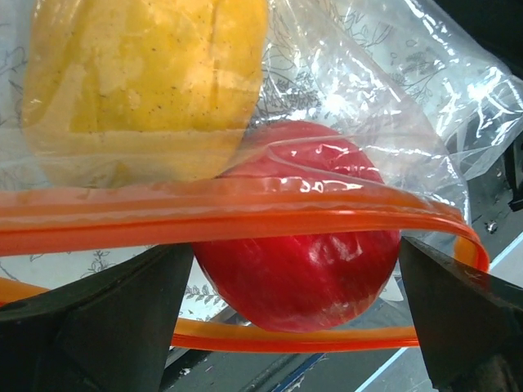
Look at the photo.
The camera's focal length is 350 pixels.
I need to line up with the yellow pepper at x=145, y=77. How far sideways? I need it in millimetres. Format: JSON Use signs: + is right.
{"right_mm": -53}
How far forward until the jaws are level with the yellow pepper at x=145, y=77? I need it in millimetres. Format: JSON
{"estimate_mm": 33}
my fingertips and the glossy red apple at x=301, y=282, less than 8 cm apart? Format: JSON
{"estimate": true}
